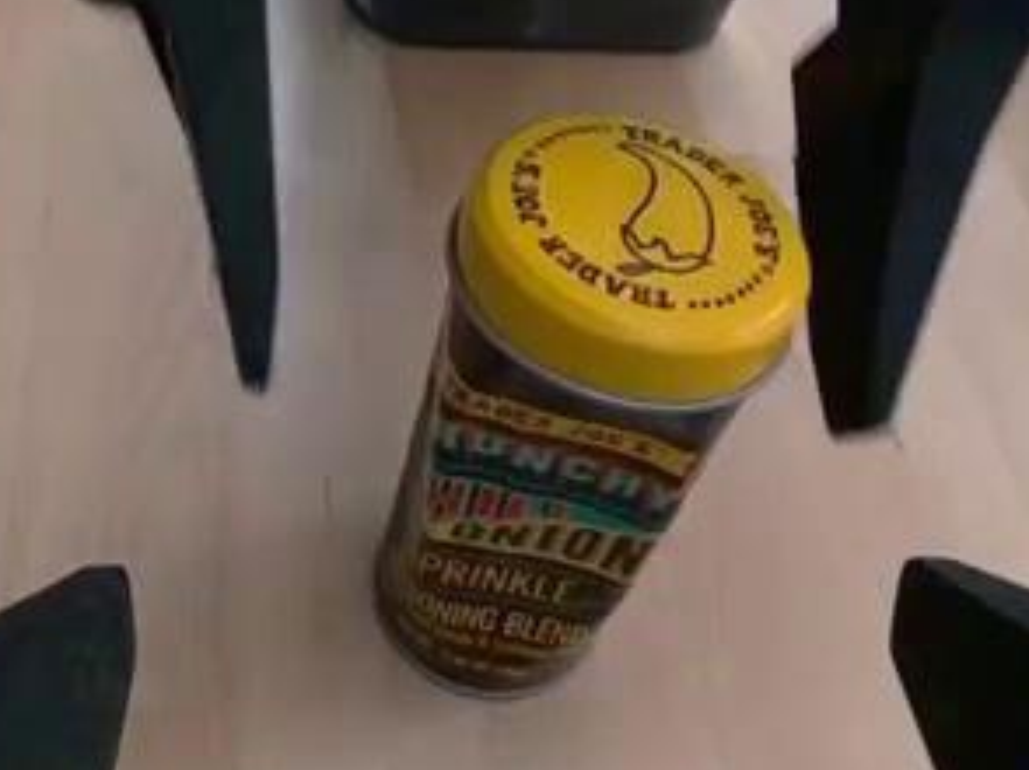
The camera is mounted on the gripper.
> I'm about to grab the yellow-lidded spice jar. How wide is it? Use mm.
42 millimeters
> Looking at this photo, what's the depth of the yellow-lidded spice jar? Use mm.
148 millimeters
